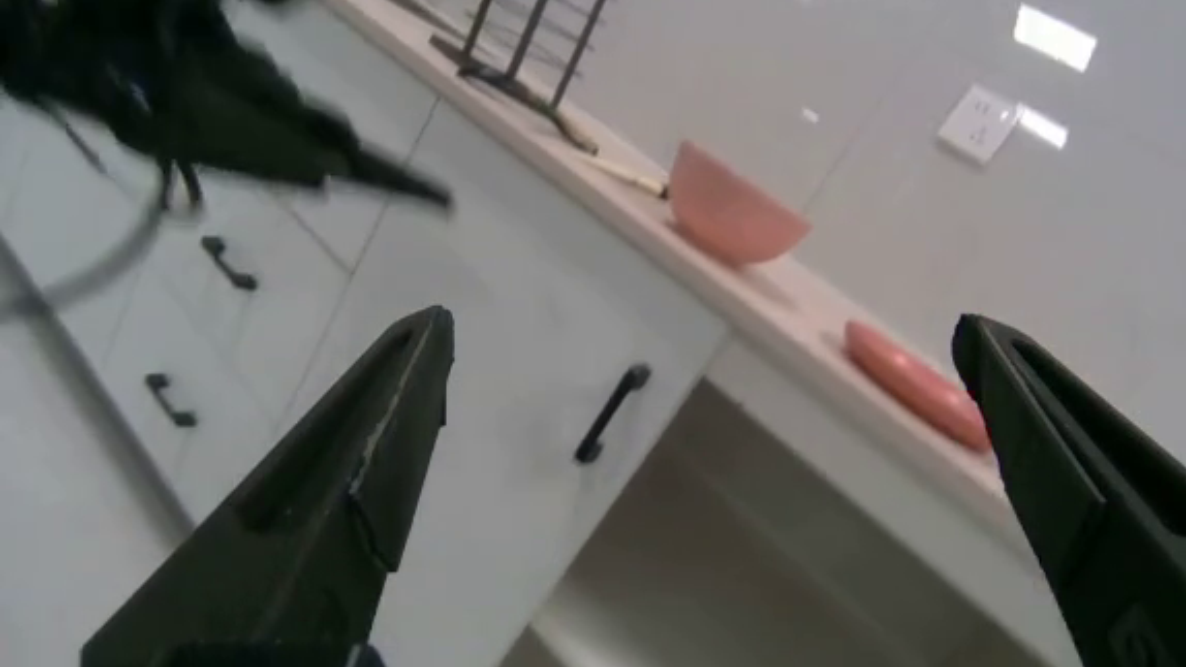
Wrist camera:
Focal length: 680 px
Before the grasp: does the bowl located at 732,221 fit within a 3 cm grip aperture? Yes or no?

no

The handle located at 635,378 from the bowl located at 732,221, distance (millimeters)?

160 mm

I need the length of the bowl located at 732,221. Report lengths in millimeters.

121 mm

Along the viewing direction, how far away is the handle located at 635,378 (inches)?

22.5 in

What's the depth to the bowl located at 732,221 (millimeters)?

590 mm

